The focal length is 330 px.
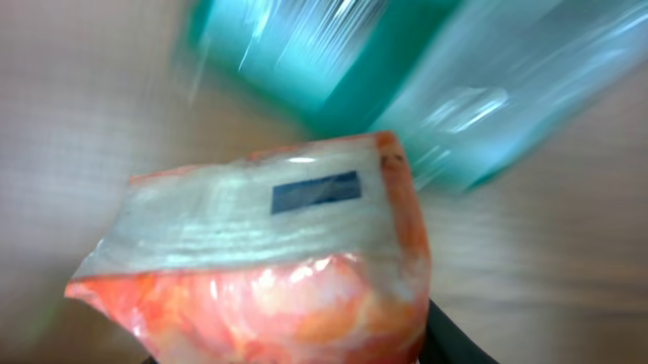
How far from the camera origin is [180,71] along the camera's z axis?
0.131 meters

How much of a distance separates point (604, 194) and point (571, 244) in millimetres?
32

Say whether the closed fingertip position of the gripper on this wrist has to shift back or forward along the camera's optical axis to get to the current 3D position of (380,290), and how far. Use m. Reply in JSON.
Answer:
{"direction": "back", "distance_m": 0.042}

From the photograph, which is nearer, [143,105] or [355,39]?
[355,39]

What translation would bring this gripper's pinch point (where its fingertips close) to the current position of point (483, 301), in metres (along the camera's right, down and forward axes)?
(0.098, 0.039, 0.104)

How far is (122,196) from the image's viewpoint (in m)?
0.153

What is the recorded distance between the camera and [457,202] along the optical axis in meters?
0.166

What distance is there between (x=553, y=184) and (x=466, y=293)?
3.09 inches

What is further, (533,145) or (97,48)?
(533,145)

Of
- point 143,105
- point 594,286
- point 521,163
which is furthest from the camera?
point 594,286

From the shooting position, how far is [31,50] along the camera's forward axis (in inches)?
4.88

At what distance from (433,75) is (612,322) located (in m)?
0.220

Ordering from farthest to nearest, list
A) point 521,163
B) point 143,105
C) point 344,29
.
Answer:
point 521,163 > point 143,105 > point 344,29

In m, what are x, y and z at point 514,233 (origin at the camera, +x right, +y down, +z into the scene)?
(0.103, 0.027, 0.178)

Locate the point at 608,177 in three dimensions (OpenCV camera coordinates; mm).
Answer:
(144, -3, 165)

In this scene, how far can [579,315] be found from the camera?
0.690ft

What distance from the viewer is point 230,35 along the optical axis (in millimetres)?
111

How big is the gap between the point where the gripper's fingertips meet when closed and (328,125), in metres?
0.068

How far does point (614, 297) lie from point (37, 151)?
326 millimetres

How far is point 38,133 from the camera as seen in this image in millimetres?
138

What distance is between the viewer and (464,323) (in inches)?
8.11

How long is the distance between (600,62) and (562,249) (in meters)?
0.108

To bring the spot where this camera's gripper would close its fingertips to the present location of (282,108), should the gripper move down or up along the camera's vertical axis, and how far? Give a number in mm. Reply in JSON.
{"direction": "up", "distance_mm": 64}

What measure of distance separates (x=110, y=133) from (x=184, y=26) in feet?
0.187

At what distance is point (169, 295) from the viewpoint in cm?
6.0

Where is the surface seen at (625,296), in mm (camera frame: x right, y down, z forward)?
(190, 72, 205)

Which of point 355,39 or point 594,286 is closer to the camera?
point 355,39
